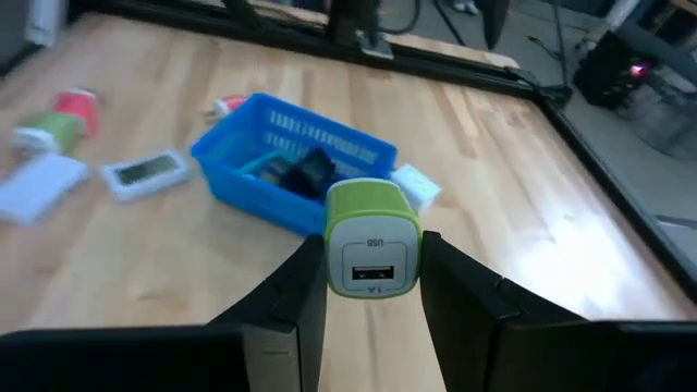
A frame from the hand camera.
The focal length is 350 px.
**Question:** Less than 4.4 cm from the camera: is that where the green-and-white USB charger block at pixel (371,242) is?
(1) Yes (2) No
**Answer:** 2

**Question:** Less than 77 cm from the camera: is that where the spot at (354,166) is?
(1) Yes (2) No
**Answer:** 1

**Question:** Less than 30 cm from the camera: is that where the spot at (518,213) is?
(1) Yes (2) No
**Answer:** 2

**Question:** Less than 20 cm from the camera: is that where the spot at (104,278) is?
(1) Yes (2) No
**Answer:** 2

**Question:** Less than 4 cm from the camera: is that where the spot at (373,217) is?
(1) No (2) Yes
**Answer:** 1

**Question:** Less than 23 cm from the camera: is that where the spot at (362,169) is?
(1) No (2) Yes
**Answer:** 1

